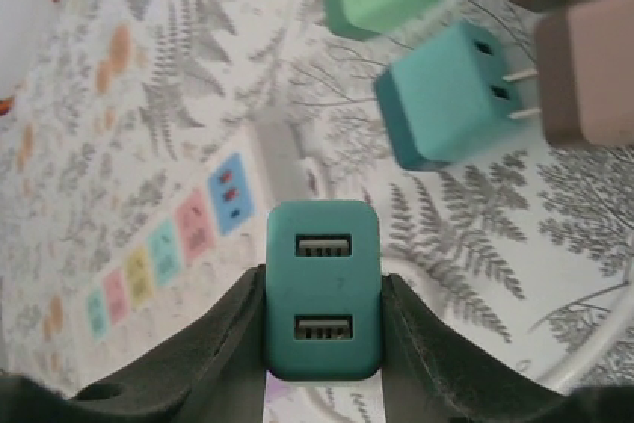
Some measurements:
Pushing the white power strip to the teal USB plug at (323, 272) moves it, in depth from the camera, closer
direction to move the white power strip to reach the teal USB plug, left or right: right
